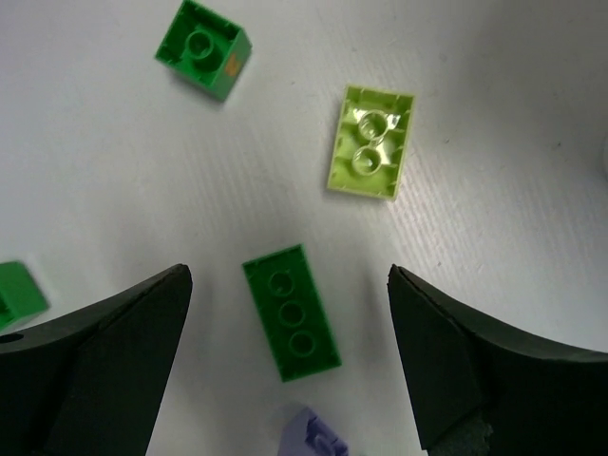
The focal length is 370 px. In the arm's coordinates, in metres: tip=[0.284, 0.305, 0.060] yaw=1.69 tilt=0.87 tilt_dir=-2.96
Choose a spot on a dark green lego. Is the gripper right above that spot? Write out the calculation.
Dark green lego: pixel (292, 326)
Where the gripper would land: (296, 265)
Error right in the picture ≈ -0.002 m
Error up in the picture ≈ -0.030 m
Picture right, in the arm's axes = (cos(yaw), sin(yaw)) = (cos(1.69), sin(1.69)) = (-0.119, 0.993)
Picture up, in the arm's axes = (-sin(yaw), cos(yaw)) = (-0.993, -0.119)
Move = error right × picture right + error up × picture up = -0.002 × (-0.119, 0.993) + (-0.030) × (-0.993, -0.119) = (0.030, 0.002) m
Goal = tip + move = (0.284, 0.305) + (0.030, 0.002) = (0.314, 0.307) m
Length of the move = √(0.030² + 0.002²) = 0.030 m
Lined up (within 0.02 m)? 0.030 ≥ 0.02, so no
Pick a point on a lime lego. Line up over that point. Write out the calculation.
Lime lego: pixel (370, 155)
Where the gripper would land: (296, 265)
Error right in the picture ≈ 0.034 m
Error up in the picture ≈ 0.052 m
Picture right, in the arm's axes = (cos(yaw), sin(yaw)) = (cos(1.69), sin(1.69)) = (-0.119, 0.993)
Picture up, in the arm's axes = (-sin(yaw), cos(yaw)) = (-0.993, -0.119)
Move = error right × picture right + error up × picture up = 0.034 × (-0.119, 0.993) + 0.052 × (-0.993, -0.119) = (-0.056, 0.028) m
Goal = tip + move = (0.284, 0.305) + (-0.056, 0.028) = (0.228, 0.333) m
Length of the move = √((-0.056)² + 0.028²) = 0.063 m
Already lined up (within 0.02 m)? 0.063 ≥ 0.02, so no
